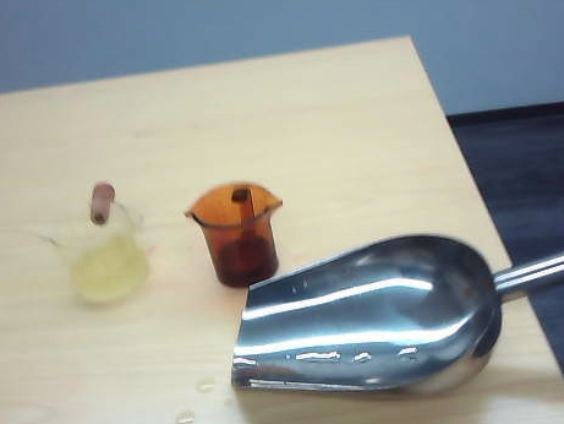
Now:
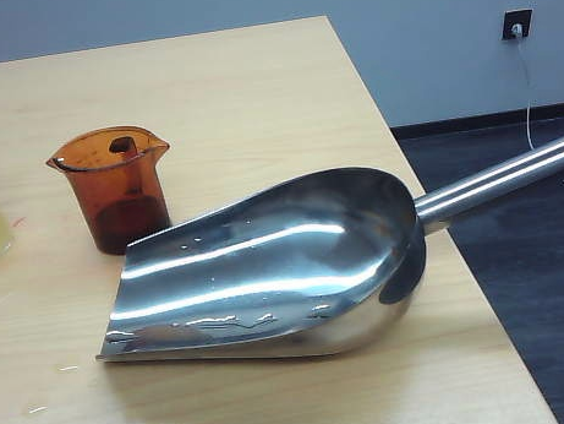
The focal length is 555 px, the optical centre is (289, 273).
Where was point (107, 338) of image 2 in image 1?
[234, 365]
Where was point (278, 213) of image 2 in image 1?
[372, 266]
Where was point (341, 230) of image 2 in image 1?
[429, 288]
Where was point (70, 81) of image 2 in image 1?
[177, 104]
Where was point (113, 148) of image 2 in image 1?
[234, 198]
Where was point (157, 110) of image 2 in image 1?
[257, 140]
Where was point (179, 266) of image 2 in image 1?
[291, 310]
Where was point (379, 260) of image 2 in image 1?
[462, 320]
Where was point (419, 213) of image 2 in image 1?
[497, 287]
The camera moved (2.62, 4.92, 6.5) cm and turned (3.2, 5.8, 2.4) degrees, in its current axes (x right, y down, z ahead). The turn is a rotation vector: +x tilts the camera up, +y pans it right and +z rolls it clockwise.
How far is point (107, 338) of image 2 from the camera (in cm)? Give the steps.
Match in image 1: (234, 365)
Lens distortion: small
Without the rotation = (234, 365) rotated by (-3.2, -5.8, -2.4) degrees = (180, 402)
Disparity in x = 180 − 107 = 73 px
Pixels from centre = 180 − 289 = -109 px
Depth = (focal length × move right − pixels from centre × move ahead) ÷ disparity = (555 × 2.62 − (-109) × 6.5) ÷ 73 = (1454.1 − (-708.5)) ÷ 73 = 2162.6 ÷ 73 = 29.6 cm
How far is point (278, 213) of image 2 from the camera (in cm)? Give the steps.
Match in image 1: (372, 266)
Lens distortion: small
Without the rotation = (372, 266) rotated by (-3.2, -5.8, -2.4) degrees = (316, 295)
Disparity in y = 295 − 213 = 82 px
Pixels from centre = 295 − 273 = 22 px
Depth = (focal length × move down − pixels from centre × move ahead) ÷ disparity = (555 × 4.92 − 22 × 6.5) ÷ 82 = (2730.6 − 143) ÷ 82 = 2587.6 ÷ 82 = 31.6 cm
